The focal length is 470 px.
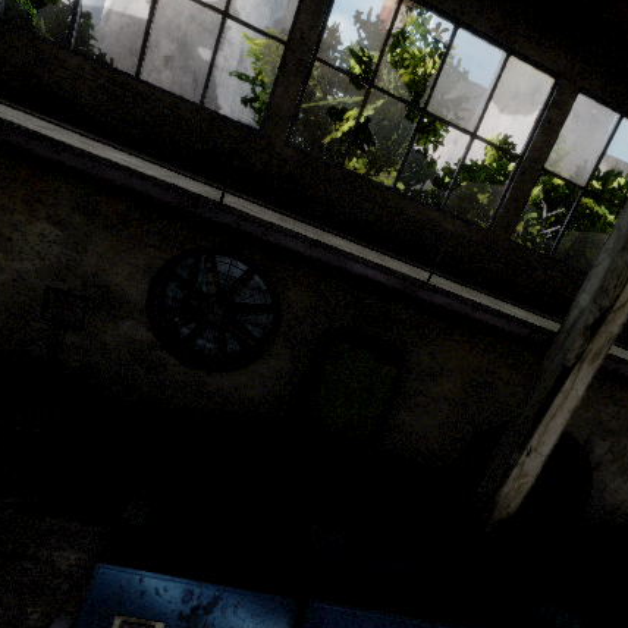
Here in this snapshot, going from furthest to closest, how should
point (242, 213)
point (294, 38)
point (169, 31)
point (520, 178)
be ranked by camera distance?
point (169, 31) > point (520, 178) > point (294, 38) > point (242, 213)

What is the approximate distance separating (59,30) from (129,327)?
34.6 ft

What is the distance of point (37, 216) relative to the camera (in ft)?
25.8

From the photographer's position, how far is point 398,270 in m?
5.67

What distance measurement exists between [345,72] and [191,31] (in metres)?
68.2

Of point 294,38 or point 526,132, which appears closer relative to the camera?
point 294,38

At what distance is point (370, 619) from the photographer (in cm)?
344

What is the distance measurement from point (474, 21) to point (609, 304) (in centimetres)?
480

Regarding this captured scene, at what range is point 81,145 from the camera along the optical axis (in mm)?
5445

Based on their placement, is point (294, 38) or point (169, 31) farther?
point (169, 31)

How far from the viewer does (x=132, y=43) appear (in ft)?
216

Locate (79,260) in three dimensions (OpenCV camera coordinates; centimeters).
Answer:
(-365, -82, 804)

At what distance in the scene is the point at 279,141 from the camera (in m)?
7.60

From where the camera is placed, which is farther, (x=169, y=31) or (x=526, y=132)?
(x=526, y=132)

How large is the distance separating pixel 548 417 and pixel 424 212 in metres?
3.94

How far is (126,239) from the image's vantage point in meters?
7.96

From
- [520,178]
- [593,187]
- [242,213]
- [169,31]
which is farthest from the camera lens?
[169,31]

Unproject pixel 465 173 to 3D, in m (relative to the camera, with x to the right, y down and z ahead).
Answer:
(5.53, -5.01, 16.77)

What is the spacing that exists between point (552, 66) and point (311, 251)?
17.2 ft

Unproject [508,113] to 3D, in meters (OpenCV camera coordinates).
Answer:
(31.07, -31.59, 73.76)

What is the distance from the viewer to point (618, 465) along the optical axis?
370 inches

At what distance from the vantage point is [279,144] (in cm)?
761

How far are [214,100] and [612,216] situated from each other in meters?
60.3
